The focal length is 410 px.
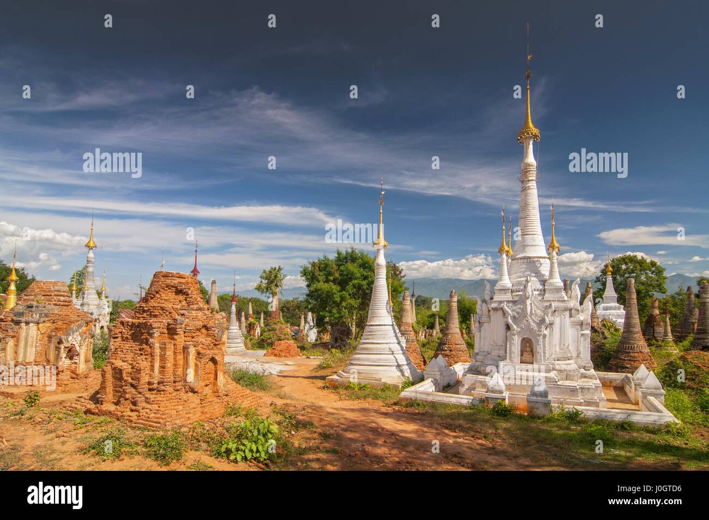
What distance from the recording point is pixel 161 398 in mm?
11781

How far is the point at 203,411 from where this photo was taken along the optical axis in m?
12.4

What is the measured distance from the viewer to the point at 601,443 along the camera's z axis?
12.4 metres

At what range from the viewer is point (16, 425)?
460 inches

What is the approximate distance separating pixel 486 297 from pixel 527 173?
7320 millimetres

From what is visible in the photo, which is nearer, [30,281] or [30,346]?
[30,346]

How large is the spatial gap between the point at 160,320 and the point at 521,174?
65.6ft

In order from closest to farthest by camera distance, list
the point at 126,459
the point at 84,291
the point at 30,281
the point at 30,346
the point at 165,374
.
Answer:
the point at 126,459 → the point at 165,374 → the point at 30,346 → the point at 84,291 → the point at 30,281

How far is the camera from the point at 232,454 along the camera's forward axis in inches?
380

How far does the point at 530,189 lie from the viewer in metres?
22.9

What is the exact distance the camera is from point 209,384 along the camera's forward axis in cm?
1354

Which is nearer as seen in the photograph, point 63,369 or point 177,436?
point 177,436

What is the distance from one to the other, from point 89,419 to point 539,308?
1878 cm

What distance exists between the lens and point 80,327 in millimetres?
18141

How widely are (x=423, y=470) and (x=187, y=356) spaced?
7.75 metres

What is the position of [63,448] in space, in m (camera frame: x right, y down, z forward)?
(-6.99, 4.52, 9.83)

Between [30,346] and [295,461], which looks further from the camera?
[30,346]

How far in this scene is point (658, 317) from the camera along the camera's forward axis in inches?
1257

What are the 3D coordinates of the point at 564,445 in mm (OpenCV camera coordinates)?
(6560, 5786, 12766)

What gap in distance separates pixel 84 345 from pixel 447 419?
52.7ft

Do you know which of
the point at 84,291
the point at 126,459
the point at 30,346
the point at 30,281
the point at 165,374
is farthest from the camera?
the point at 30,281

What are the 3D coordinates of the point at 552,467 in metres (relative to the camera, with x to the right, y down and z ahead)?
(5.18, 5.45, 10.73)
